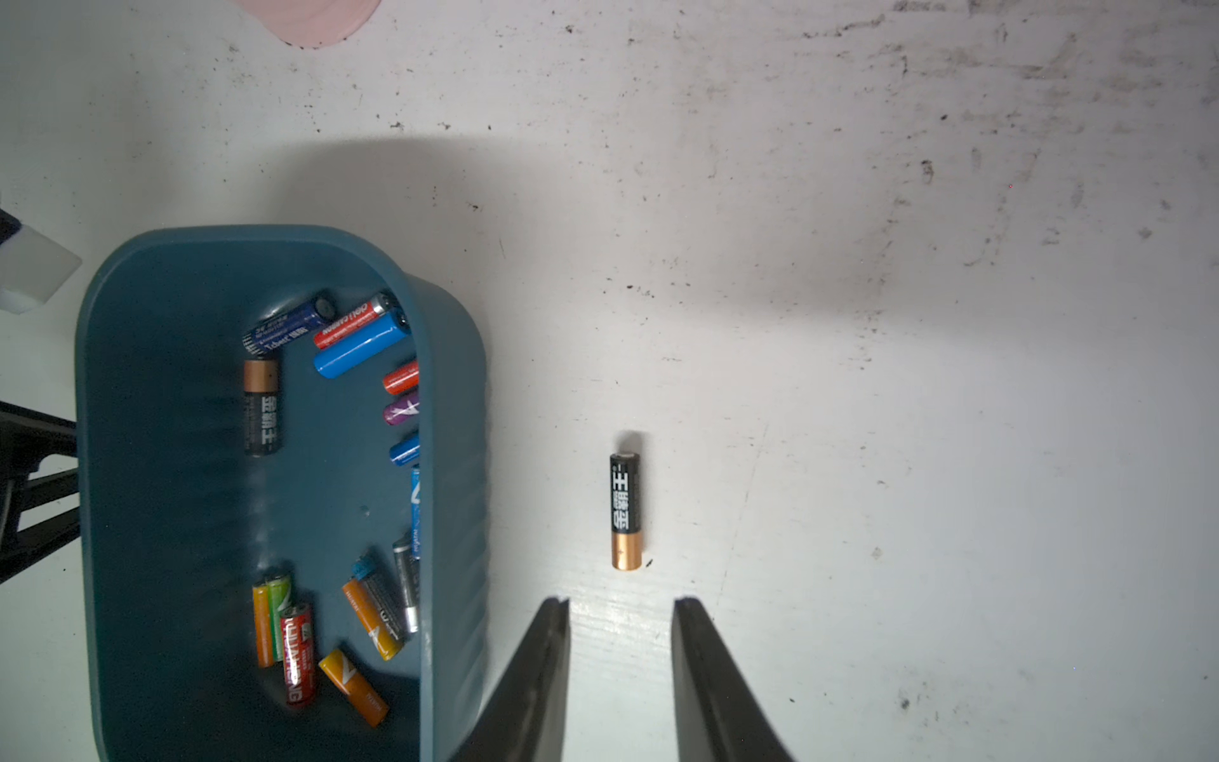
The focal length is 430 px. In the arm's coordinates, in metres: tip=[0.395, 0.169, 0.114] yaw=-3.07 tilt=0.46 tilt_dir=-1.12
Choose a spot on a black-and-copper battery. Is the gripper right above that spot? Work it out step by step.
Black-and-copper battery: at (624, 464)
Where the gripper would land: (653, 487)
Offset right in the picture: about -0.012 m
Offset up in the picture: about 0.012 m
Picture right, in the arm's axes = (cos(yaw), sin(yaw)) = (cos(-3.07), sin(-3.07)) = (-0.997, -0.072)
Picture up, in the arm's axes = (-sin(yaw), cos(yaw)) = (0.072, -0.997)
Move = offset right * picture right + offset up * picture up = -0.012 * (-0.997, -0.072) + 0.012 * (0.072, -0.997) = (0.013, -0.011) m
New position = tip + move = (0.395, 0.169) + (0.013, -0.011) = (0.408, 0.158) m
Length of the move = sqrt(0.013^2 + (-0.011)^2) = 0.017 m
Lined up (within 0.02 m)? 0.017 < 0.02, so yes
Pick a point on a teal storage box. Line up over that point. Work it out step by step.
Teal storage box: at (192, 514)
Where the gripper would land: (653, 487)
Offset right in the picture: about -0.225 m
Offset up in the picture: about -0.019 m
Picture right, in the arm's axes = (cos(yaw), sin(yaw)) = (cos(-3.07), sin(-3.07)) = (-0.997, -0.072)
Picture up, in the arm's axes = (-sin(yaw), cos(yaw)) = (0.072, -0.997)
Move = offset right * picture right + offset up * picture up = -0.225 * (-0.997, -0.072) + (-0.019) * (0.072, -0.997) = (0.223, 0.035) m
New position = tip + move = (0.395, 0.169) + (0.223, 0.035) = (0.618, 0.204) m
Length of the move = sqrt(0.223^2 + 0.035^2) = 0.226 m
Lined up before the move (within 0.02 m)? 0.226 >= 0.02, so no
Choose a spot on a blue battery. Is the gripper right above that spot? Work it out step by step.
Blue battery: at (306, 315)
Where the gripper would land: (653, 487)
Offset right in the picture: about -0.171 m
Offset up in the picture: about 0.073 m
Picture right, in the arm's axes = (cos(yaw), sin(yaw)) = (cos(-3.07), sin(-3.07)) = (-0.997, -0.072)
Picture up, in the arm's axes = (-sin(yaw), cos(yaw)) = (0.072, -0.997)
Move = offset right * picture right + offset up * picture up = -0.171 * (-0.997, -0.072) + 0.073 * (0.072, -0.997) = (0.176, -0.060) m
New position = tip + move = (0.395, 0.169) + (0.176, -0.060) = (0.571, 0.109) m
Length of the move = sqrt(0.176^2 + (-0.060)^2) = 0.186 m
Lined up (within 0.02 m)? 0.186 >= 0.02, so no
